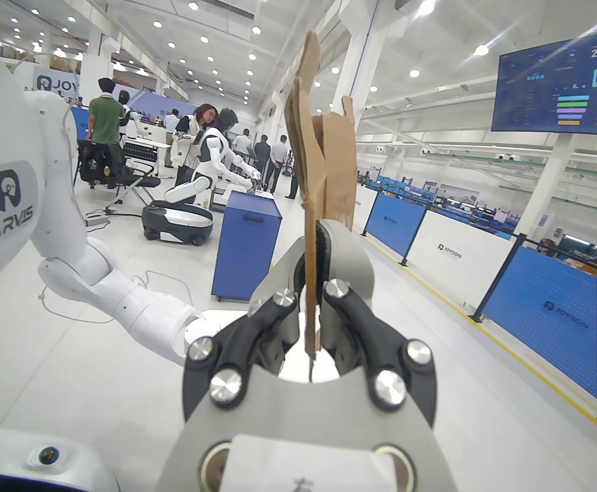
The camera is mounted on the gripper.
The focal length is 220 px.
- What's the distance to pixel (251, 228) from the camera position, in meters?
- 1.619 m.
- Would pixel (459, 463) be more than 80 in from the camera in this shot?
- Nope.
